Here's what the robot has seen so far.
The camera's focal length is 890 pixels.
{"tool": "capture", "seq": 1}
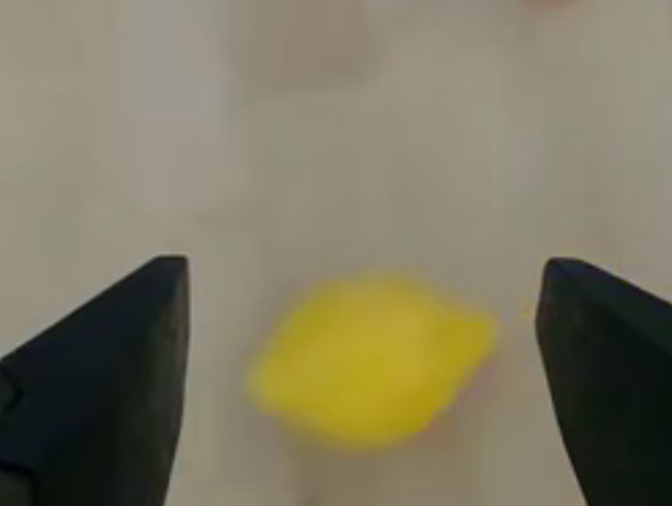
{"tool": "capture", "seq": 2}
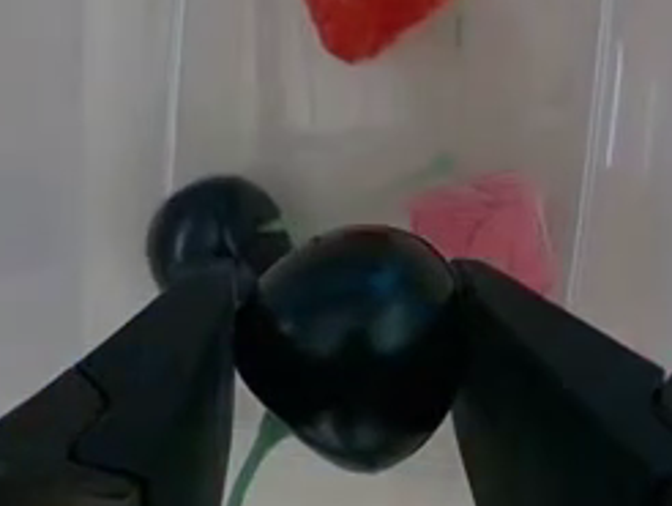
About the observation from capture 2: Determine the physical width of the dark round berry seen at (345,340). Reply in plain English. Approximately 2.4 cm.
